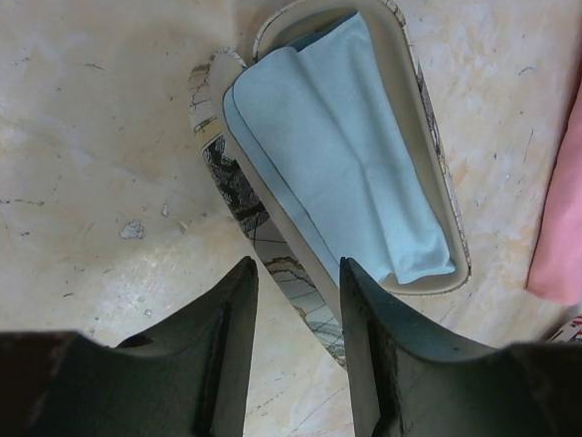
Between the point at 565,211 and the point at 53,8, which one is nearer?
the point at 53,8

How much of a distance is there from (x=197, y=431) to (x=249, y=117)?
4.51 inches

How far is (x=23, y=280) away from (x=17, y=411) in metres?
0.134

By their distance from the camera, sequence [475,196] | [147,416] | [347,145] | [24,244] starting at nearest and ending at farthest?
[147,416] → [24,244] → [347,145] → [475,196]

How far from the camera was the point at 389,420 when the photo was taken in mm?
66

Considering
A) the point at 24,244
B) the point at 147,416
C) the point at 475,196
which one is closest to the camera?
the point at 147,416

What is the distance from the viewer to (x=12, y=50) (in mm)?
119

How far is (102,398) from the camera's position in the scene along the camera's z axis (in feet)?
0.133

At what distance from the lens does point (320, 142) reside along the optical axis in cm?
16.7

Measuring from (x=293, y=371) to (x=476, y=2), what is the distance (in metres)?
0.232

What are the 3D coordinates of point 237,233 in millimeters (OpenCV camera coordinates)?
(-25, 7, 180)

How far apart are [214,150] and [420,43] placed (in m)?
0.146

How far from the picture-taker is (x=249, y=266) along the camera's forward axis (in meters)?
0.134

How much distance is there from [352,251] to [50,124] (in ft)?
0.462

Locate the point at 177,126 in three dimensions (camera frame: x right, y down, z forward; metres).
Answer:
(-0.044, -0.036, 0.151)

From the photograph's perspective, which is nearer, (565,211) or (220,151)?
(220,151)

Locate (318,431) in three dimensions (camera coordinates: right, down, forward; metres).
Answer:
(0.018, 0.141, 0.257)

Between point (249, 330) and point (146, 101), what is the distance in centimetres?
9.0

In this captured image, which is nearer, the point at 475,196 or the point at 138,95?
the point at 138,95

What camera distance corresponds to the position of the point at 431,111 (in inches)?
5.72

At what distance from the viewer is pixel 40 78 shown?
0.409 ft

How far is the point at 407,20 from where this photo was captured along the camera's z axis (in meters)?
0.191

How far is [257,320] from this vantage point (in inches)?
7.93
